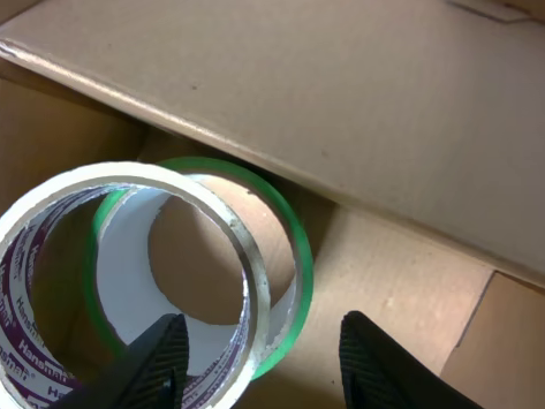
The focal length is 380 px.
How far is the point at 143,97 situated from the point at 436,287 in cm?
15.7

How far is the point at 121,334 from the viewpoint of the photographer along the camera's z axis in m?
0.151

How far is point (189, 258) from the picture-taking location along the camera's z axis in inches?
7.46

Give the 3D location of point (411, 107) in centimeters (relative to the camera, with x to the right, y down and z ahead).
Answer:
(3.8, -2.7, 10.3)

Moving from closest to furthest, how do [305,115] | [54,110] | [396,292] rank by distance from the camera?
[305,115] < [54,110] < [396,292]

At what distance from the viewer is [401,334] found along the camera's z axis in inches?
7.22

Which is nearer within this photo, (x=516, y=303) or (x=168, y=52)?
(x=168, y=52)

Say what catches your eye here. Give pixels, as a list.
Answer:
- green roll (294, 247)

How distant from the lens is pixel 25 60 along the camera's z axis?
0.302ft

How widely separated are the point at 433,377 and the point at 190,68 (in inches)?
3.50

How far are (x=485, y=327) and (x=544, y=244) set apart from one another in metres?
0.096

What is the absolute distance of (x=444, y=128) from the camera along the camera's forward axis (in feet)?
0.330

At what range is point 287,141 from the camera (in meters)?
0.089

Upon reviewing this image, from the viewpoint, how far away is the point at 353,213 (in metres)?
0.182

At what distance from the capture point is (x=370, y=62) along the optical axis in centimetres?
11.2

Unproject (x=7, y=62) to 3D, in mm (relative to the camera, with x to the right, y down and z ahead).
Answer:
(-70, -37, 95)

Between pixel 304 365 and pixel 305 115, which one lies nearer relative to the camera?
pixel 305 115

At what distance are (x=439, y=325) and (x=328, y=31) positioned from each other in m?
0.144
